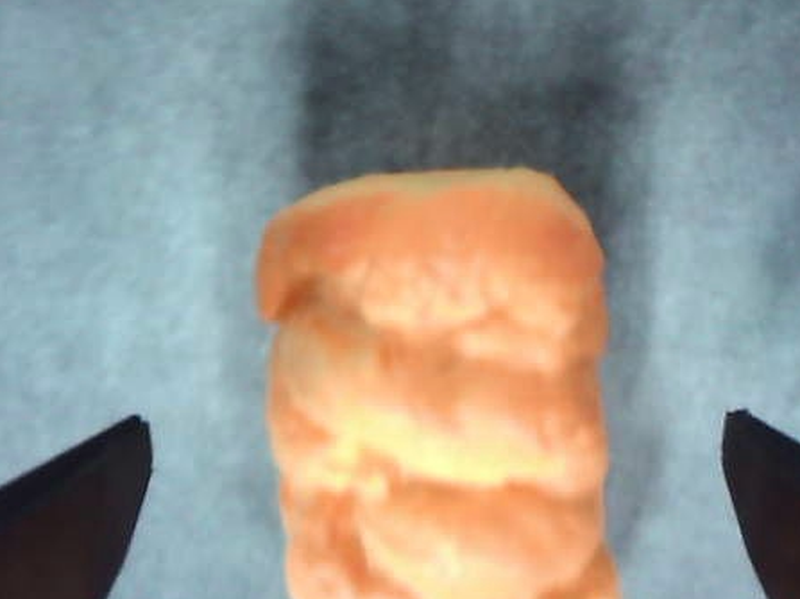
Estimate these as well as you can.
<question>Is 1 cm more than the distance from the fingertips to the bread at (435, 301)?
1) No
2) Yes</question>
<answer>1</answer>
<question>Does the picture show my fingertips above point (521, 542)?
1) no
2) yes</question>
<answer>2</answer>
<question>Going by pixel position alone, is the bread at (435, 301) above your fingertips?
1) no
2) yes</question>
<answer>2</answer>
